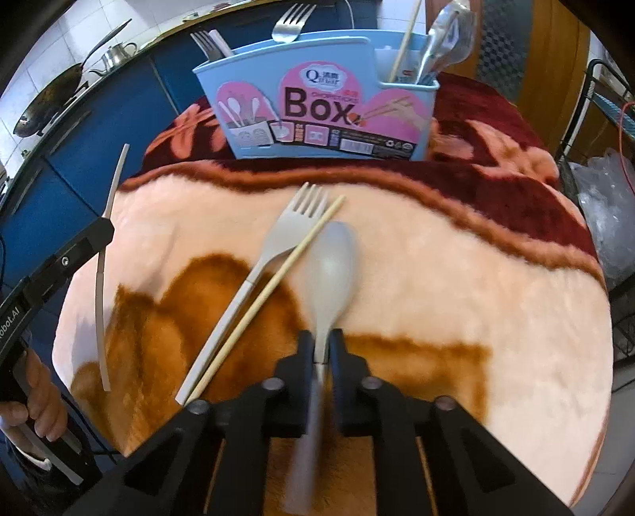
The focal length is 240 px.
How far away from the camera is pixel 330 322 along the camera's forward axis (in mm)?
125

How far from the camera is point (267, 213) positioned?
0.168 metres

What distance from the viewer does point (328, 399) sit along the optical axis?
111mm

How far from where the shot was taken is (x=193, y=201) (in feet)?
0.628

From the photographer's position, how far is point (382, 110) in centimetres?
14.2

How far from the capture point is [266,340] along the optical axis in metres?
0.129

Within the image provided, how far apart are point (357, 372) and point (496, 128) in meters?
0.303

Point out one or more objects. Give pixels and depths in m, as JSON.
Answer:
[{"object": "box", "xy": [318, 99], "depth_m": 0.143}]

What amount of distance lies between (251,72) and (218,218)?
0.118 metres

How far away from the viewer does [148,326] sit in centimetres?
14.7

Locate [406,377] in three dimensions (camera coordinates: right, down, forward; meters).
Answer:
(0.045, 0.051, 0.109)

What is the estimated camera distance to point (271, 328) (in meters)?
0.132

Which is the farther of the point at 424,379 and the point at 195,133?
the point at 195,133

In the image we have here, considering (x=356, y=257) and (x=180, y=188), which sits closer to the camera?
(x=356, y=257)

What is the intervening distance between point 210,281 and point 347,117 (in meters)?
0.153

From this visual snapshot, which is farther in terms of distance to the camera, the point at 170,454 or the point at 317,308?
the point at 317,308

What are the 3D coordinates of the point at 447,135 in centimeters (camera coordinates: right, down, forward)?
(13.3, -14.4, 19.3)

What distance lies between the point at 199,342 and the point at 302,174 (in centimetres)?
14.5
